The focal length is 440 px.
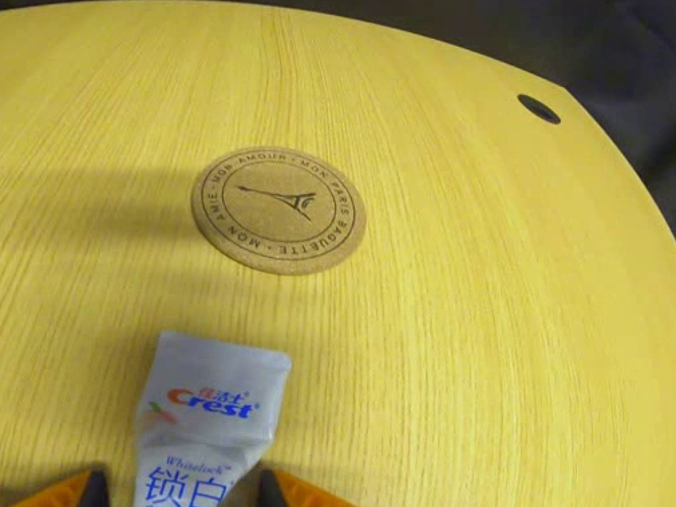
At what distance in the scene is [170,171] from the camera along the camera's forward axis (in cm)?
23.0

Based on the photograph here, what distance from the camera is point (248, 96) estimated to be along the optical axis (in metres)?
0.302

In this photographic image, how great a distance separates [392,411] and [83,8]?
554 mm

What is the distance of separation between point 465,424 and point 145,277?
171 millimetres

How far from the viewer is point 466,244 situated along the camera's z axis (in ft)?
0.852

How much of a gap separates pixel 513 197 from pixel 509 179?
23 mm

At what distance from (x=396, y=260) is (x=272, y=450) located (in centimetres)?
12.9

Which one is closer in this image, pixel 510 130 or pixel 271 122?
pixel 271 122

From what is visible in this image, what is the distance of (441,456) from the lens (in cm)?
17.1

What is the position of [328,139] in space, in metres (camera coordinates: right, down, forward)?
(-0.002, -0.088, 0.289)

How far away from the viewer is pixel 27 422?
12.2 centimetres

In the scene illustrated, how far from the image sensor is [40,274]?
163 mm

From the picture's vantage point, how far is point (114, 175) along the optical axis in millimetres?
216

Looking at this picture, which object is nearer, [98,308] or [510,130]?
[98,308]

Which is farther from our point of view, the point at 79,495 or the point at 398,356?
the point at 398,356

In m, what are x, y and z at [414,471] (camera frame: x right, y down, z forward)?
(0.041, 0.102, 0.163)

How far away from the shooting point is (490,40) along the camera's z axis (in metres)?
0.497
